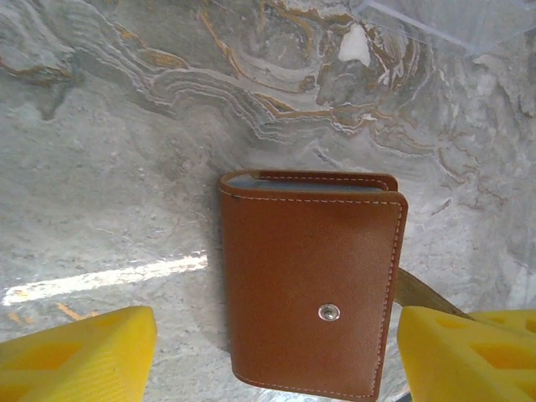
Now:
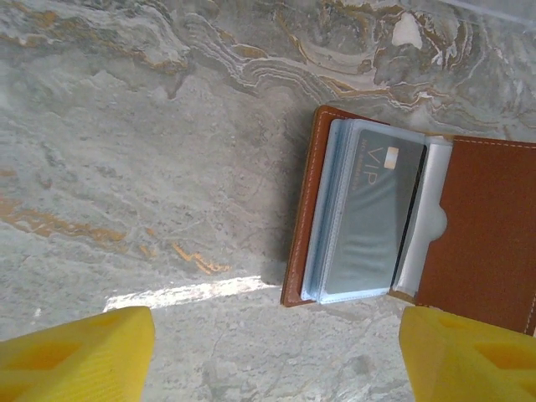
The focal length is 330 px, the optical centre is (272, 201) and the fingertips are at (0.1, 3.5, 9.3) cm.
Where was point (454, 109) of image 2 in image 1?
[396, 132]
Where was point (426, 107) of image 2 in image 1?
[369, 130]
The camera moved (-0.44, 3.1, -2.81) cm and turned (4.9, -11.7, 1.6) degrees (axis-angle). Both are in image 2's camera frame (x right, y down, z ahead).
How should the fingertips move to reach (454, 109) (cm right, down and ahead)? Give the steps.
In image 1: (396, 132)
Lens distortion: small
Without the rotation = (396, 132) rotated by (-4.9, 11.7, -1.6) degrees = (476, 151)
Shift in y = 151 - 109 = 42 px
Pixels from centre = 151 - 201 = -50 px
Depth = (focal length × move down - pixels from centre × move ahead) / shift = (330 × 3.1 - (-50) × (-2.81)) / 42 = (1023 - 140.5) / 42 = 882.5 / 42 = 21.0 cm
Right of the camera = (x - centre x) × depth / focal length = (454 - 272) × 21.0 / 330 = 11.6 cm
Down from the camera = (y - centre y) × depth / focal length = (109 - 201) × 21.0 / 330 = -5.9 cm
From the fingertips = (right, down, depth) - fingertips = (11.6, -5.9, 21.0) - (0.1, 3.5, 9.3) = (11.5, -9.4, 11.7) cm
Between the fingers? no
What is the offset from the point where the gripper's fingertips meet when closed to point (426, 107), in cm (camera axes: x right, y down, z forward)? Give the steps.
In image 1: (369, 130)
Lens distortion: small
Without the rotation = (369, 130) rotated by (-4.9, 11.7, -1.6) degrees = (444, 151)
Shift in y = 151 - 107 = 44 px
Pixels from centre = 151 - 201 = -50 px
Depth = (focal length × move down - pixels from centre × move ahead) / shift = (330 × 3.1 - (-50) × (-2.81)) / 44 = (1023 - 140.5) / 44 = 882.5 / 44 = 20.1 cm
Right of the camera ≈ 9.5 cm
Down from the camera ≈ -5.8 cm
From the fingertips = (right, down, depth) - fingertips = (9.5, -5.8, 20.1) - (0.1, 3.5, 9.3) = (9.4, -9.3, 10.8) cm
Between the fingers? no
